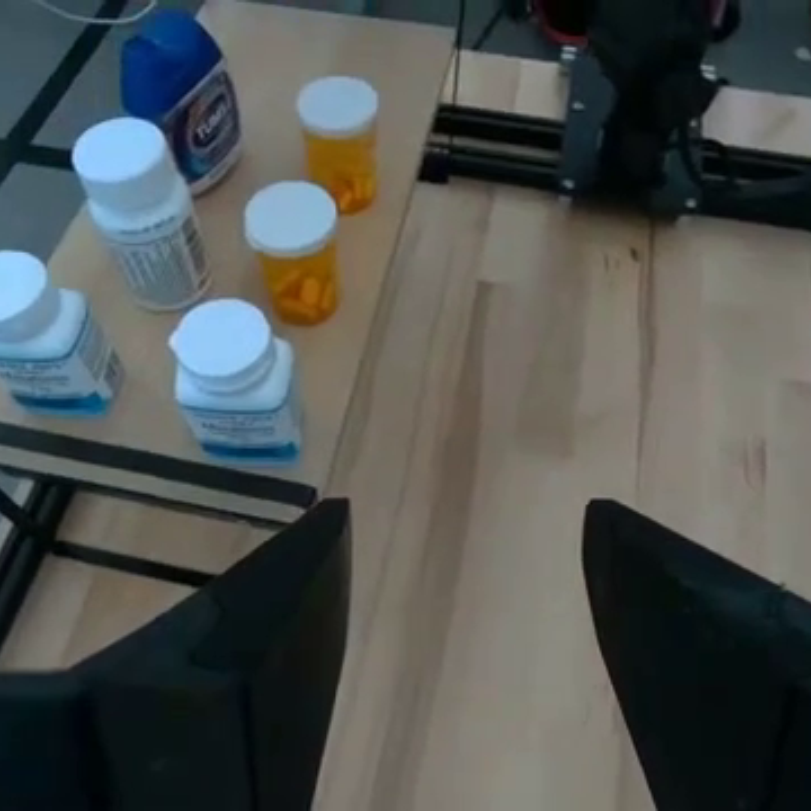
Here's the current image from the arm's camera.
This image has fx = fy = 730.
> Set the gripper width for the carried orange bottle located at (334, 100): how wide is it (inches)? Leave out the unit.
1.5
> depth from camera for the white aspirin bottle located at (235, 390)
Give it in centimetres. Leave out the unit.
30.1
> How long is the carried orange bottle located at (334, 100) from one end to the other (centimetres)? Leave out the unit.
6.9
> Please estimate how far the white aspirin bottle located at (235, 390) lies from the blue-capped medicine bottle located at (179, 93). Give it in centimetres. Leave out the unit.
19.2
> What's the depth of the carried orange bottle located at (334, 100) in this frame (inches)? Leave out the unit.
15.7
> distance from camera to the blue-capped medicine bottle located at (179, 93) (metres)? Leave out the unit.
0.389
